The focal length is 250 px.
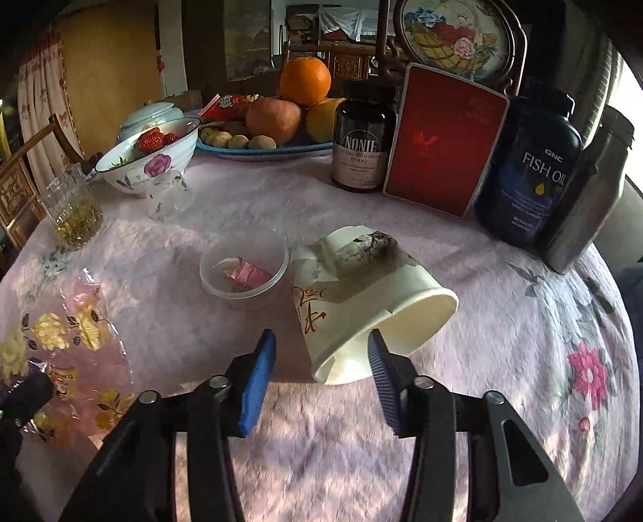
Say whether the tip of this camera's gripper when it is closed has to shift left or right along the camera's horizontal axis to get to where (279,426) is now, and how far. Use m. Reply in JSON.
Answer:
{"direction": "left", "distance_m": 0.024}

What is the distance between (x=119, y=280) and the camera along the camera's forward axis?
16.0cm

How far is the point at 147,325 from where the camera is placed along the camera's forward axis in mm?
140

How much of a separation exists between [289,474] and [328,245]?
0.427ft

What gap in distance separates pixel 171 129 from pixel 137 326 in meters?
0.286

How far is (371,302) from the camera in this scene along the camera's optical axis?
0.335 feet

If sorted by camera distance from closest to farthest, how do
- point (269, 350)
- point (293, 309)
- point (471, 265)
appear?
point (269, 350) → point (293, 309) → point (471, 265)

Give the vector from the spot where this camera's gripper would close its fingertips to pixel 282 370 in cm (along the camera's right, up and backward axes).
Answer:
(-2.4, -1.8, -0.1)

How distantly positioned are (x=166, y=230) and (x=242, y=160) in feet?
0.449

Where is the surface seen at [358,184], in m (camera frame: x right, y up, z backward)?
(0.036, 0.090, -0.240)

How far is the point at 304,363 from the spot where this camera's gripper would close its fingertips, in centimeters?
1.9

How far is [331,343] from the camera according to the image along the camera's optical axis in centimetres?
9.5

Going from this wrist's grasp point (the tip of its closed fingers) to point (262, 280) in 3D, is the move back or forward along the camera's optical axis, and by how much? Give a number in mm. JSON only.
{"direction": "forward", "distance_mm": 27}

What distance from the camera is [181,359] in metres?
0.129

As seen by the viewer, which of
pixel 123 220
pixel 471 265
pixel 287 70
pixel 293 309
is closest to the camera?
pixel 293 309

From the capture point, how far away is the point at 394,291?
0.101 m

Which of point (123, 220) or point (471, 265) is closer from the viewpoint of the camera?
point (471, 265)

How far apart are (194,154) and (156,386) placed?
322 mm

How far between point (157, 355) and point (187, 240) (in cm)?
10.4

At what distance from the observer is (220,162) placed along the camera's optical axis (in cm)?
28.1

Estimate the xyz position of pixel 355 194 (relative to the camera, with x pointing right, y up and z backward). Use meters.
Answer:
(0.033, 0.080, -0.241)

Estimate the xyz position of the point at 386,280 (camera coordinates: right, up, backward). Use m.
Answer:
(0.029, -0.003, -0.110)

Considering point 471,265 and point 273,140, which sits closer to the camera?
point 471,265

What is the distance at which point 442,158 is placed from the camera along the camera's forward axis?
0.635ft

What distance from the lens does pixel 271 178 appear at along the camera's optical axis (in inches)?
9.97

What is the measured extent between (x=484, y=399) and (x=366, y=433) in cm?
7.0

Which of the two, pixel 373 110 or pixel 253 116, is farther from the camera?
pixel 253 116
